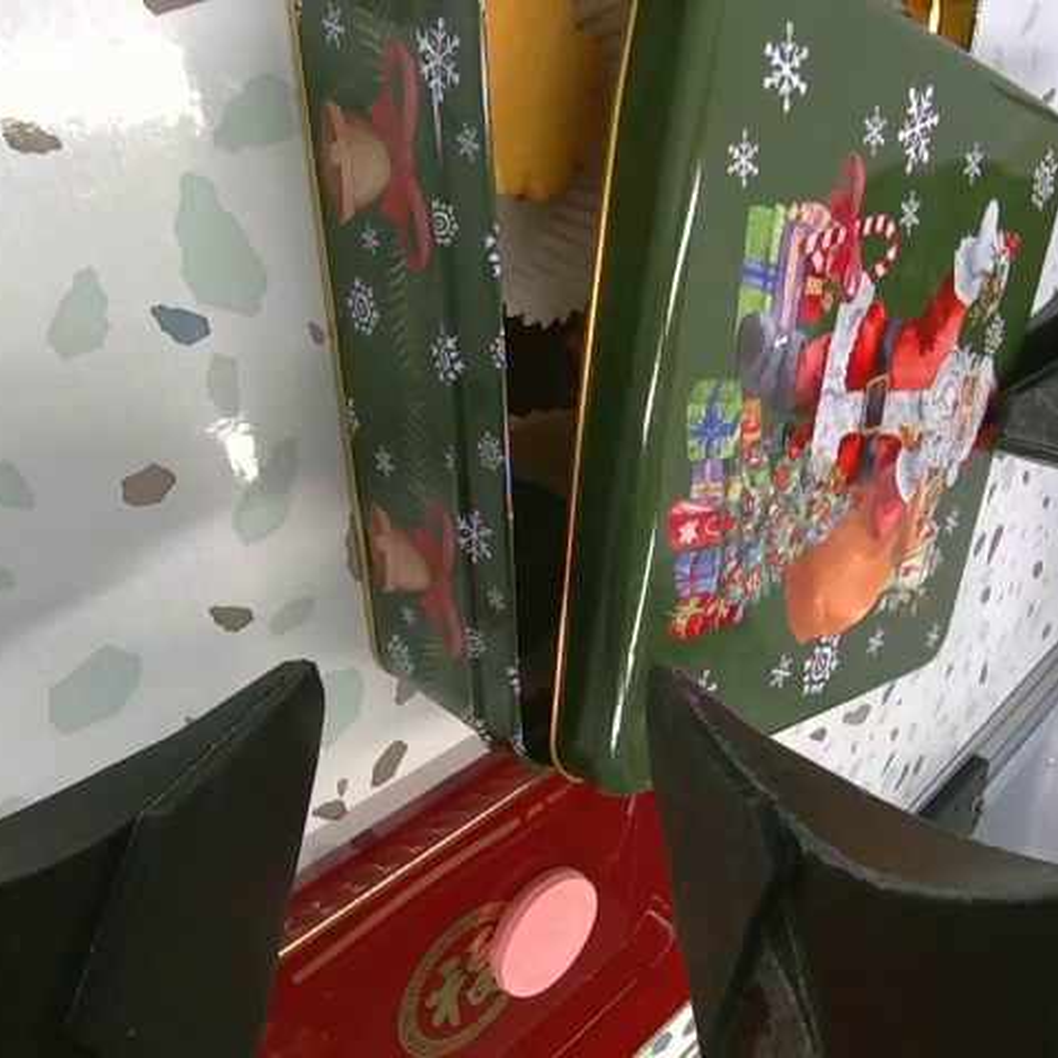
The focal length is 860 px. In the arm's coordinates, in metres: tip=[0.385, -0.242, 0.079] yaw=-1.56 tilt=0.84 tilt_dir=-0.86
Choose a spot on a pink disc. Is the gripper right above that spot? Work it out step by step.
Pink disc: at (545, 926)
Going straight down, the gripper lands at: (299, 570)
Error right in the picture ≈ 0.073 m
Error up in the picture ≈ -0.145 m
Picture right, in the arm's axes = (cos(yaw), sin(yaw)) = (cos(-1.56), sin(-1.56)) = (0.011, -1.000)
Picture up, in the arm's axes = (-sin(yaw), cos(yaw)) = (1.000, 0.011)
Move = error right × picture right + error up × picture up = 0.073 × (0.011, -1.000) + (-0.145) × (1.000, 0.011) = (-0.144, -0.075) m
Goal = tip + move = (0.385, -0.242) + (-0.144, -0.075) = (0.241, -0.317) m
Distance to move = √((-0.144)² + (-0.075)²) = 0.162 m
Lined up (within 0.02 m)? 0.162 ≥ 0.02, so no
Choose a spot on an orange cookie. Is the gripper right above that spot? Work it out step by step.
Orange cookie: at (545, 65)
Going straight down, the gripper lands at: (299, 570)
Error right in the picture ≈ 0.051 m
Error up in the picture ≈ 0.105 m
Picture right, in the arm's axes = (cos(yaw), sin(yaw)) = (cos(-1.56), sin(-1.56)) = (0.011, -1.000)
Picture up, in the arm's axes = (-sin(yaw), cos(yaw)) = (1.000, 0.011)
Move = error right × picture right + error up × picture up = 0.051 × (0.011, -1.000) + 0.105 × (1.000, 0.011) = (0.106, -0.050) m
Goal = tip + move = (0.385, -0.242) + (0.106, -0.050) = (0.491, -0.292) m
Distance to move = √(0.106² + (-0.050)²) = 0.117 m
Lined up (within 0.02 m)? 0.117 ≥ 0.02, so no
